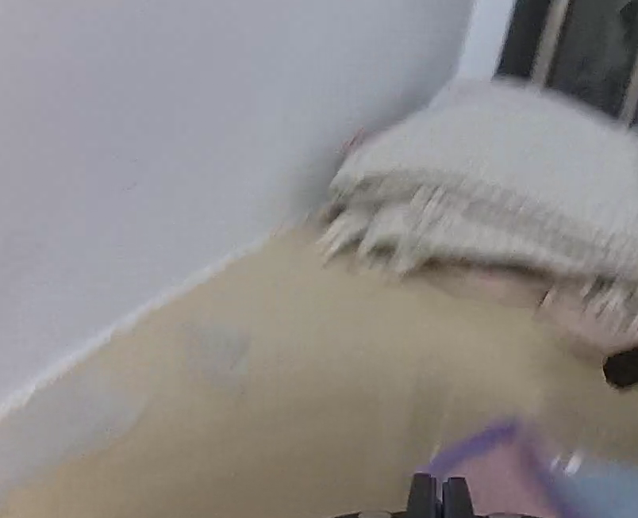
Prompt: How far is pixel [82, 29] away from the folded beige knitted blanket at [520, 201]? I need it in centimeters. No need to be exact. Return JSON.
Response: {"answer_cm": 32}

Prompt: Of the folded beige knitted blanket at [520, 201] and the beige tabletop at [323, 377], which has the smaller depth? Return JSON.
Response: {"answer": "beige tabletop"}

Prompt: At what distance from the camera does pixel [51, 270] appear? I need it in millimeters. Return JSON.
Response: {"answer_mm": 260}

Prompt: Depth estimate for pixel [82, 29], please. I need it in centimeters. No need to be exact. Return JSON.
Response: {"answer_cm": 23}

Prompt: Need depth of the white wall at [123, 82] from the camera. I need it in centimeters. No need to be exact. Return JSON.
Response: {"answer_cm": 27}

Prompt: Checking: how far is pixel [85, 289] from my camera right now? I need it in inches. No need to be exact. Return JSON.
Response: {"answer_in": 11}

